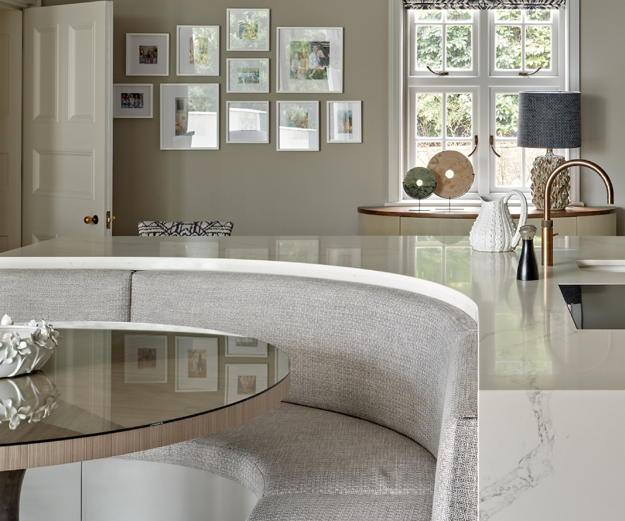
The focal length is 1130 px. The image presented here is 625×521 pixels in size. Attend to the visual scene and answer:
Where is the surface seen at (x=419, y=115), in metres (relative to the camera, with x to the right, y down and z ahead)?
(0.65, -0.88, 6.83)

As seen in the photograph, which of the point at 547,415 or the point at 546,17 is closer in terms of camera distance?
the point at 547,415

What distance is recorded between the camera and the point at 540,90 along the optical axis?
6.75m

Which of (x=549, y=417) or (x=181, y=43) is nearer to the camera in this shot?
(x=549, y=417)

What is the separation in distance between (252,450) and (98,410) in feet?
2.72

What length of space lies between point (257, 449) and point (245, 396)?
2.28 ft

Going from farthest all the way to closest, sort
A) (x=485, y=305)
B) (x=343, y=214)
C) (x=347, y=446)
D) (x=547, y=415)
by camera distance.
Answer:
(x=343, y=214) → (x=347, y=446) → (x=485, y=305) → (x=547, y=415)

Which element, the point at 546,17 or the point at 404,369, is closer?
the point at 404,369

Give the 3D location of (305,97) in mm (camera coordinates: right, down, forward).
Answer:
(-36, -971, 6740)

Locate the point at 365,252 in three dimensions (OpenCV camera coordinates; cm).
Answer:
(17, -2, 349)

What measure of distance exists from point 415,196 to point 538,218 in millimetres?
708

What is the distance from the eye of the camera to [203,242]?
3.99m

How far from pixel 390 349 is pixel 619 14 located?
4260 mm

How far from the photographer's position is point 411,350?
9.46 ft

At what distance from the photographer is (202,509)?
312 centimetres

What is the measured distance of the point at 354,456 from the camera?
276 cm

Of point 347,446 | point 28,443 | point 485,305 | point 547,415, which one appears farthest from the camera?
point 347,446

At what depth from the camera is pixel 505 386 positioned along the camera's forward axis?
63.7 inches

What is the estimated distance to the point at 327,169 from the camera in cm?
675

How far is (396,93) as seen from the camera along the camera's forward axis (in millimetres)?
6688

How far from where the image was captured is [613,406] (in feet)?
5.19

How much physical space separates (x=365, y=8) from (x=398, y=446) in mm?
4300

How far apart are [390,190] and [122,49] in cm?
180
